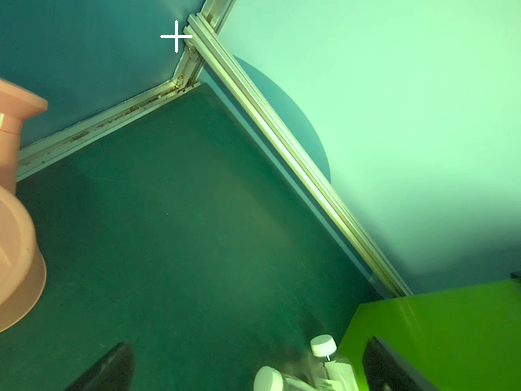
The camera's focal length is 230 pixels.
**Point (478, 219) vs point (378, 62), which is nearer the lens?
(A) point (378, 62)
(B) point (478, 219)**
A

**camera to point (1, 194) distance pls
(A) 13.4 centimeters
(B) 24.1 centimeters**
A

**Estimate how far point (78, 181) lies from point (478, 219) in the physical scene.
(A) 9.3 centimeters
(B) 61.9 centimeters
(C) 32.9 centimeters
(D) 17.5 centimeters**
B

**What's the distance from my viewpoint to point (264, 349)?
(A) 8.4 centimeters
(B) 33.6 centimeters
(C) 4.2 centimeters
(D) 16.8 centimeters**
B

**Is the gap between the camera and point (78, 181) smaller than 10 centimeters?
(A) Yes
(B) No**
B

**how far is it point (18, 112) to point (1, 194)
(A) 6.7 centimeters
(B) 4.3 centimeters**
A

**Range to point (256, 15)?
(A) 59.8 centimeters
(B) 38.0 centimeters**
B

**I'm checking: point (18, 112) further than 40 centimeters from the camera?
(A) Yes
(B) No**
B

